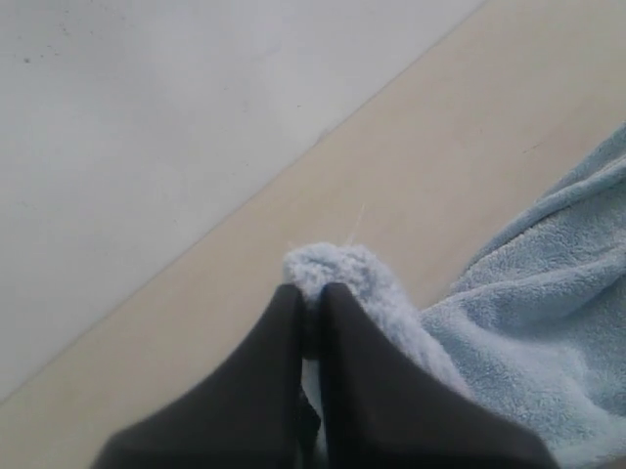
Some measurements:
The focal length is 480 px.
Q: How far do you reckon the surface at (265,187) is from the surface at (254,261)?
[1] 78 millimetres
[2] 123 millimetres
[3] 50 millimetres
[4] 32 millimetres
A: [2] 123 millimetres
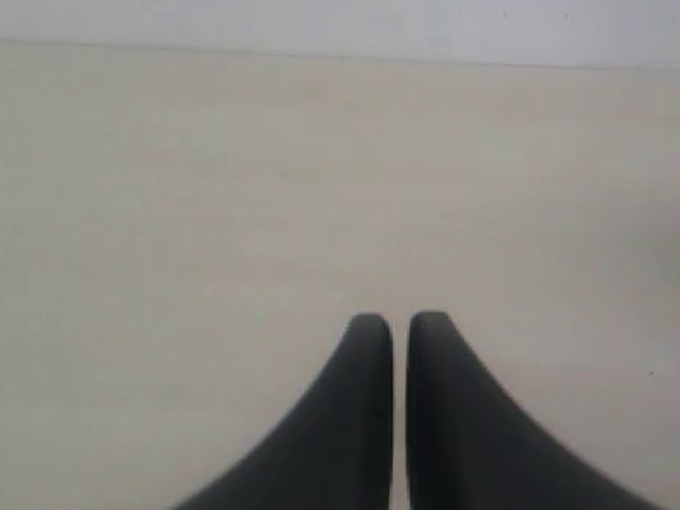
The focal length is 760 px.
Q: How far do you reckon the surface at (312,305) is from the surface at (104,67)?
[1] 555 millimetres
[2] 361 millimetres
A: [2] 361 millimetres
